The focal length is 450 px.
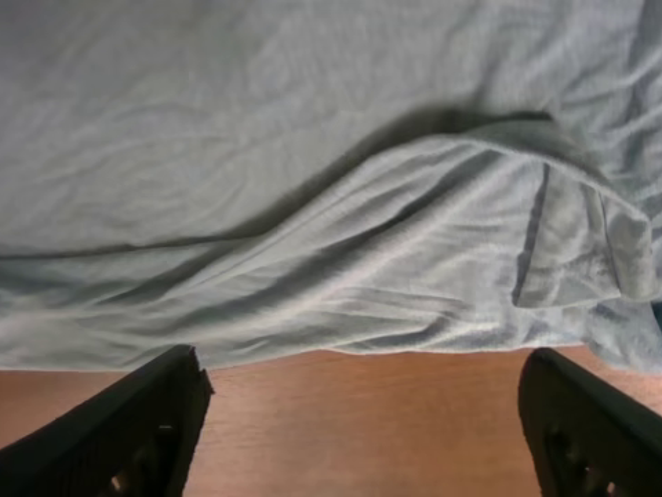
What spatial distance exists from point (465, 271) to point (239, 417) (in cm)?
20.9

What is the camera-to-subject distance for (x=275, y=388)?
322 mm

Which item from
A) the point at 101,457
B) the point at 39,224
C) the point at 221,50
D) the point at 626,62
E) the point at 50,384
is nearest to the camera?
the point at 101,457

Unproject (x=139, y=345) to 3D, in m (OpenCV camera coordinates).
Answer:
(-0.140, 0.071, 0.338)

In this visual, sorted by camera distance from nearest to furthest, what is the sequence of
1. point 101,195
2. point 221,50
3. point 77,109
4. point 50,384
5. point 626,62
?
point 626,62 < point 221,50 < point 77,109 < point 101,195 < point 50,384

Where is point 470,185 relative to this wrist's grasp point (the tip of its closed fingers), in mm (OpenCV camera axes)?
(65, -67, 130)

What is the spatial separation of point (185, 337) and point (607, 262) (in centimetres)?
26.6

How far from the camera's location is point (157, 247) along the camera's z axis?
0.973ft

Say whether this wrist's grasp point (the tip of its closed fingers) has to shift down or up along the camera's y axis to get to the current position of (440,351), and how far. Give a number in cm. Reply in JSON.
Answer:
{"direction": "down", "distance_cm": 2.9}

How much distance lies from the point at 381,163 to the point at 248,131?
0.245 feet

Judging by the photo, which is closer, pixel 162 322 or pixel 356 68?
pixel 356 68

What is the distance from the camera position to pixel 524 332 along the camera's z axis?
25.2cm

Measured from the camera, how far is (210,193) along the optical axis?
0.881 ft

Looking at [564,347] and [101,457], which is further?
[564,347]

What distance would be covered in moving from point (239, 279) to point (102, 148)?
0.112 meters

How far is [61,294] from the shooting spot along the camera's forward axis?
327 mm

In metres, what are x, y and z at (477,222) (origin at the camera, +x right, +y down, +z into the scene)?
(0.078, -0.014, 0.234)

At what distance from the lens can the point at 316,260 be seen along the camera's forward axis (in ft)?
0.882

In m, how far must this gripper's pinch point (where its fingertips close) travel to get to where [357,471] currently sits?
0.276

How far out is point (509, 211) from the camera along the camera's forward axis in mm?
227

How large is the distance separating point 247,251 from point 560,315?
183 mm

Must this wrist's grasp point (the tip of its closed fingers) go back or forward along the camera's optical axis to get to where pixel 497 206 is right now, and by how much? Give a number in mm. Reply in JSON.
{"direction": "forward", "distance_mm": 133}

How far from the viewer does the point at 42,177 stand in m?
0.296

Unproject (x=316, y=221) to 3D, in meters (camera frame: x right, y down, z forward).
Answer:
(-0.008, -0.015, 0.258)

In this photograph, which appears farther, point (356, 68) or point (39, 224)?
point (39, 224)

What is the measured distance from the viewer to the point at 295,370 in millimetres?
310

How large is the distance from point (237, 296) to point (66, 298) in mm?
130
